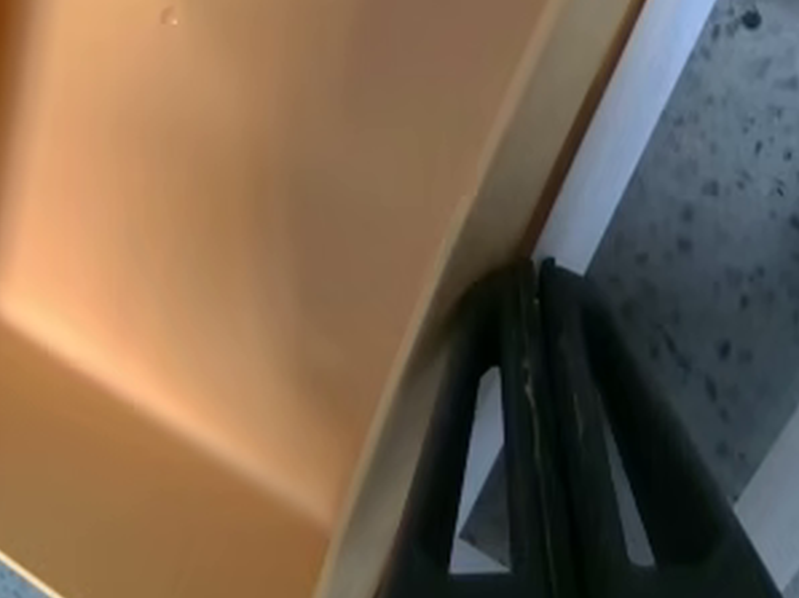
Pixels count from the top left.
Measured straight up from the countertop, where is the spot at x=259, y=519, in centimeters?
2.1 cm
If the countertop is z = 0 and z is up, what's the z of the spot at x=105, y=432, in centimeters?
2.5 cm
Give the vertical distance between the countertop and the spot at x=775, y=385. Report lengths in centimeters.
0.0 cm
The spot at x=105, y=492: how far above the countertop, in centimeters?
3.8 cm
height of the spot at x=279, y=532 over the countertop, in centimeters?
2.1 cm
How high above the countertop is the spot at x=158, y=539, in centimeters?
4.0 cm
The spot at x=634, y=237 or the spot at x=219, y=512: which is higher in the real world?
The spot at x=219, y=512
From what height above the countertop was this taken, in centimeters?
15.8 cm
